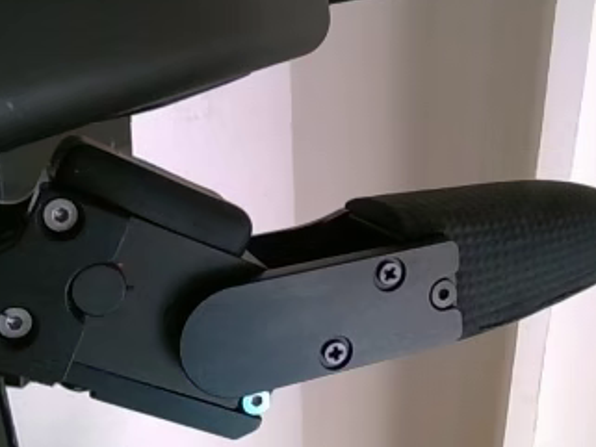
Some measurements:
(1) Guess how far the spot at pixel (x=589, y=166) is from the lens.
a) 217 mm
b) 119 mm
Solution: a) 217 mm
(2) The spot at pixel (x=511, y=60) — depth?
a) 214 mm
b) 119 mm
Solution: a) 214 mm
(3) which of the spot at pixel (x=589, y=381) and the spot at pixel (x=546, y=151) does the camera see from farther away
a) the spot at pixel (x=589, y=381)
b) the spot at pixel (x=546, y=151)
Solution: a) the spot at pixel (x=589, y=381)
